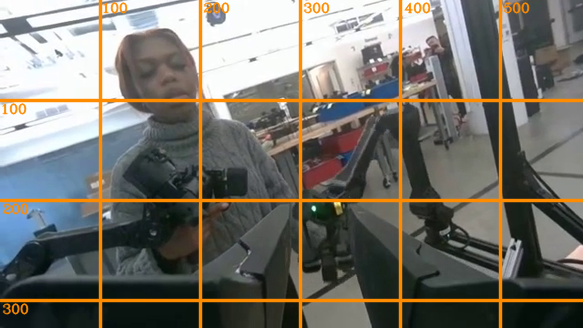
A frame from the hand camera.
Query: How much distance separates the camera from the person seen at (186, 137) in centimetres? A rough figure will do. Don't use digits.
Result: sixty-one centimetres
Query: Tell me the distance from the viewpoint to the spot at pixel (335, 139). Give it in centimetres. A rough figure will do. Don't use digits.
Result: three hundred forty-six centimetres
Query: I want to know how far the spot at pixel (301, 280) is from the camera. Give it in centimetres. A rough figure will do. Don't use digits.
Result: two hundred forty centimetres
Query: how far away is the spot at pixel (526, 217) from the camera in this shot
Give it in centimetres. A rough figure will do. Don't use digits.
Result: fifty-seven centimetres
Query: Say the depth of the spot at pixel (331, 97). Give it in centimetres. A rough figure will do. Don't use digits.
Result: three hundred sixty-six centimetres
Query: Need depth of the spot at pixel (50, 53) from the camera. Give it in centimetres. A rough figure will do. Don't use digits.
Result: three hundred twenty-seven centimetres
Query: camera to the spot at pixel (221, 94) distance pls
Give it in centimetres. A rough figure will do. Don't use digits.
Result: four hundred five centimetres
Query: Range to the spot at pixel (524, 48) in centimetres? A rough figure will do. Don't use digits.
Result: four hundred thirteen centimetres
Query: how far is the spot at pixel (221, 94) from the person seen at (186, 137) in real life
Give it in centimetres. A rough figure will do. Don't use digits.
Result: three hundred sixty-three centimetres
